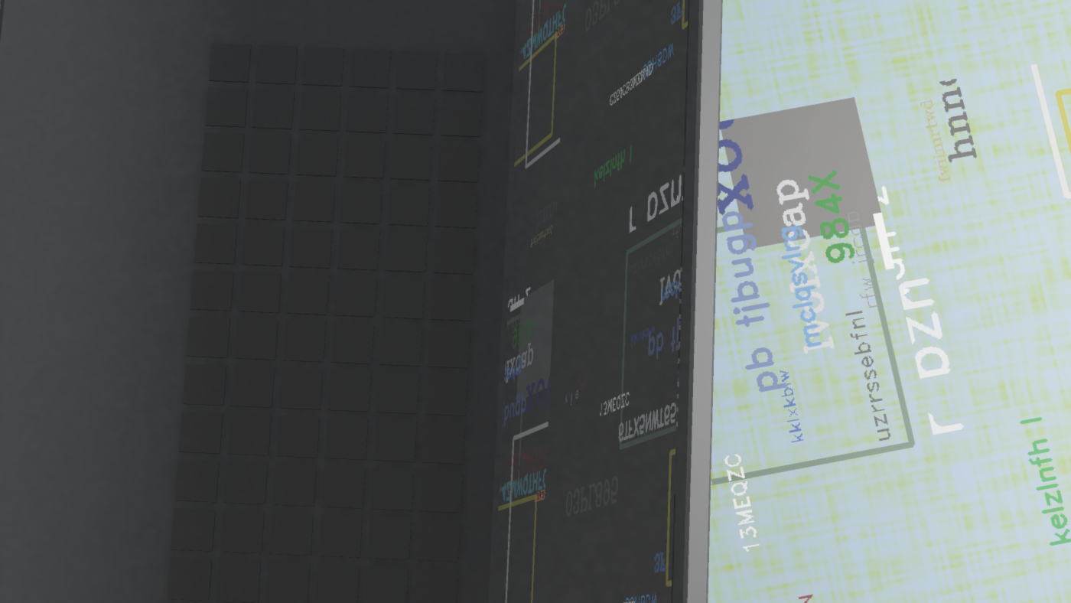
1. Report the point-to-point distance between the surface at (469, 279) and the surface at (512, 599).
~0.133 m.
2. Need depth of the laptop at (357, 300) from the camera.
~0.815 m.
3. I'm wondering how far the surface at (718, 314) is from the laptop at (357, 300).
~0.145 m.
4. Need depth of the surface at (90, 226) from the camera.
~0.822 m.
